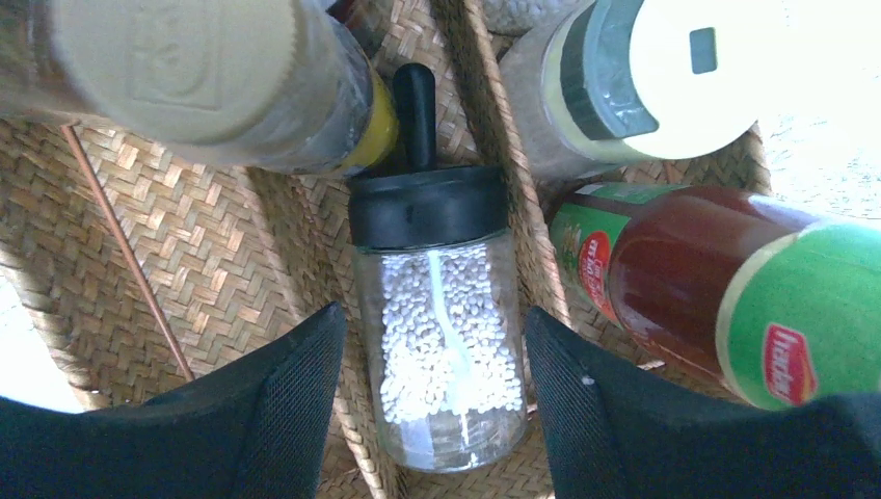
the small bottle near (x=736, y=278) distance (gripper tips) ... 0.09m.
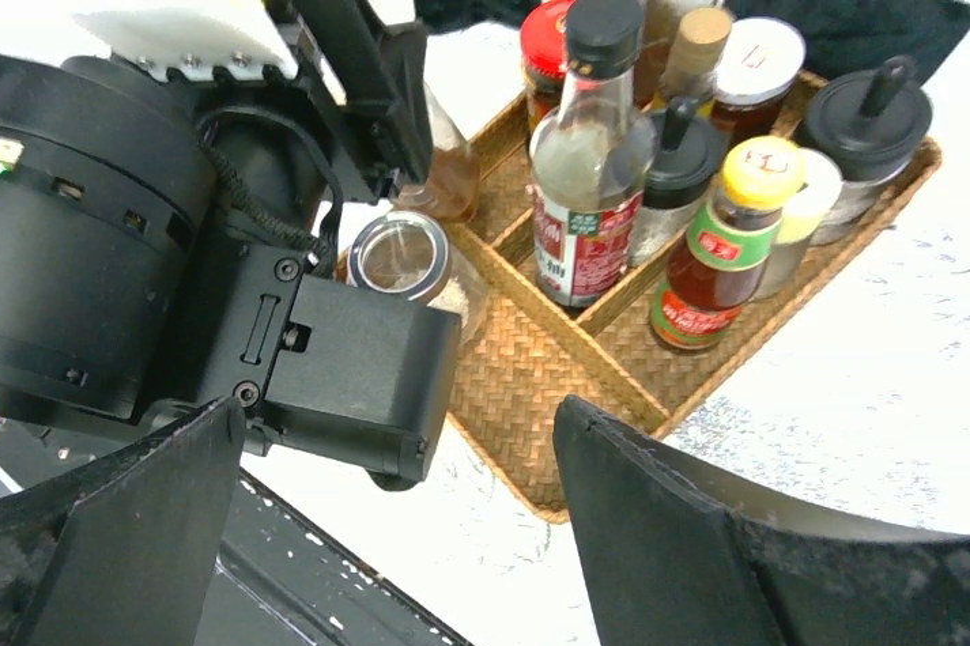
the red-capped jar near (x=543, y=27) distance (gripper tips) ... 0.33m.
